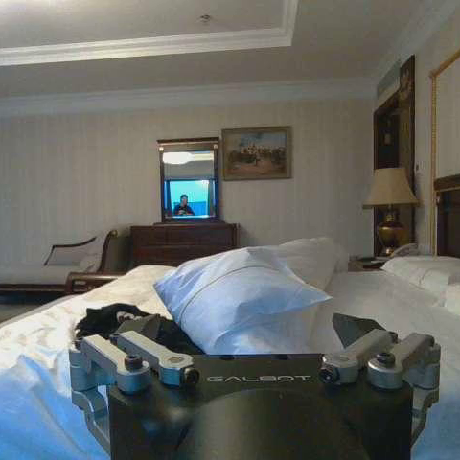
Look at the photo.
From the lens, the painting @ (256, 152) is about 14 ft away.
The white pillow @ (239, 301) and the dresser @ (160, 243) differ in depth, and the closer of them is the white pillow.
